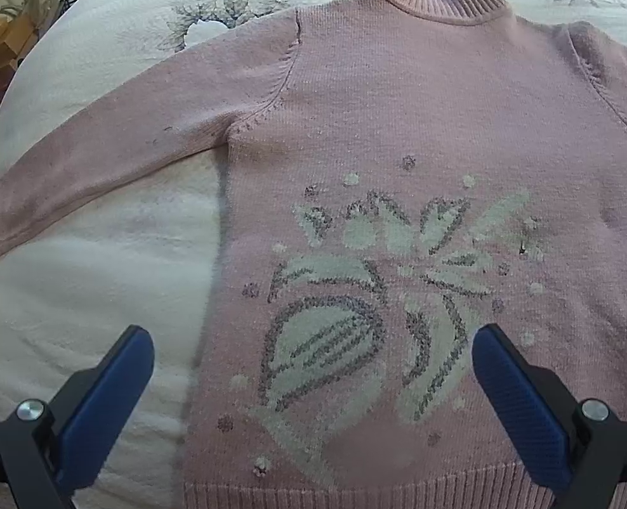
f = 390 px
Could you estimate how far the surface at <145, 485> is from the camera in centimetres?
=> Roughly 24.6 cm
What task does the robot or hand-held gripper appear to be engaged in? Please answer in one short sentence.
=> The gripper appears to be positioned to handle or fold a garment that is laid out flat.
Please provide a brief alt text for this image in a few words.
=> Gripper above a pink patterned sweater
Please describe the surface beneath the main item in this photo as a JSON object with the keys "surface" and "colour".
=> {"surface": "fabric cover, apparently bedding", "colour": "white"}
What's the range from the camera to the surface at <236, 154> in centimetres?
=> Roughly 33.0 cm
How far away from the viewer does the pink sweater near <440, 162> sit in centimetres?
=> Roughly 31.8 cm
